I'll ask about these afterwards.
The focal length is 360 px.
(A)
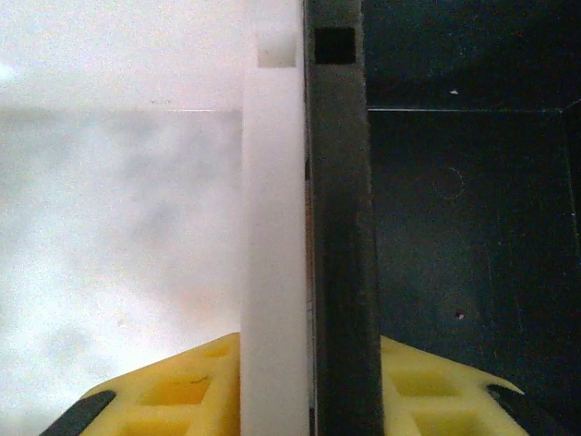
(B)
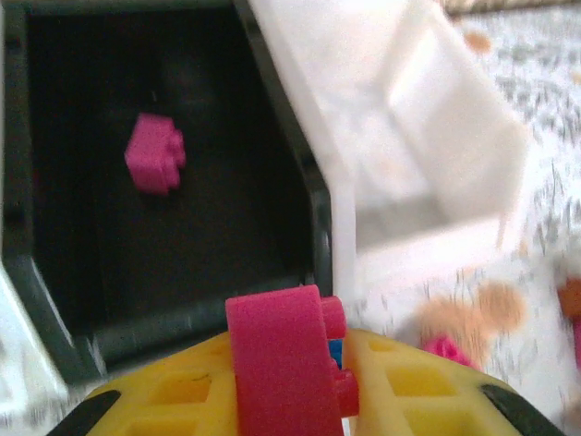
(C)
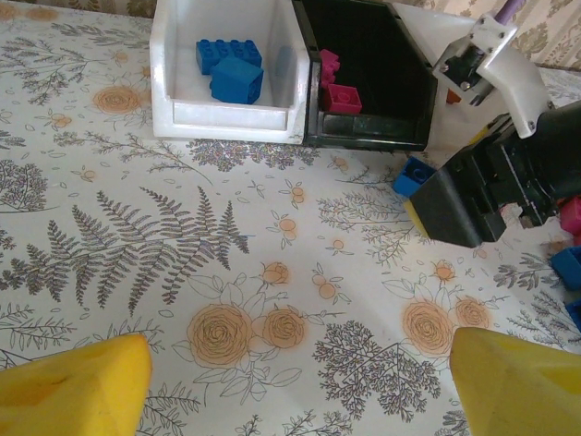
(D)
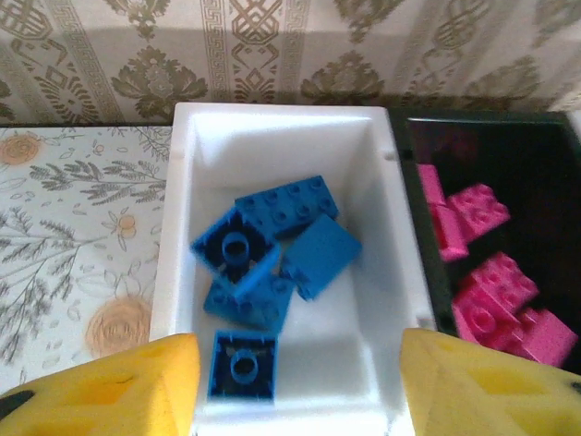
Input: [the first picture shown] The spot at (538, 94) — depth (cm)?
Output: 13.5 cm
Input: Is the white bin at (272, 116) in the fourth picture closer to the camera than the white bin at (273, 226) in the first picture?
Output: no
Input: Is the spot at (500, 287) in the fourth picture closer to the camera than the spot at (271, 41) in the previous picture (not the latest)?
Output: yes
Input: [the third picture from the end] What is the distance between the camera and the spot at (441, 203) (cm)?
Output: 25.1 cm
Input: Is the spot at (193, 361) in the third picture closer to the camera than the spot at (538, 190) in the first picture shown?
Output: no
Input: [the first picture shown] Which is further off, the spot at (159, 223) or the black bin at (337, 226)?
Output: the spot at (159, 223)
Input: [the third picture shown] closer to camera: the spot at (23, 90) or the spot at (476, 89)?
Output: the spot at (476, 89)
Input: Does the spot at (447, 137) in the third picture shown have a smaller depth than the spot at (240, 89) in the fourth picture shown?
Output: no
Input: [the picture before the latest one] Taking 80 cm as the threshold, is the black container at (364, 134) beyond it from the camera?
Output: no
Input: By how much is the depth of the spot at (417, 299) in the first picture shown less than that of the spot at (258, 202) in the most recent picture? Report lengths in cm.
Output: 10.5 cm
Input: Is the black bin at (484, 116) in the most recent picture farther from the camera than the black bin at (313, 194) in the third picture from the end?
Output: yes
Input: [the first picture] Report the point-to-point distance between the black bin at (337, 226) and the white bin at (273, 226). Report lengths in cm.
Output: 1.0 cm
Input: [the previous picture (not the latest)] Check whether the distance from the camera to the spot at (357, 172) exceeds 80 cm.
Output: no
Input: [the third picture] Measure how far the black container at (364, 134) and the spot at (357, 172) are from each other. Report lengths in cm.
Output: 3.6 cm
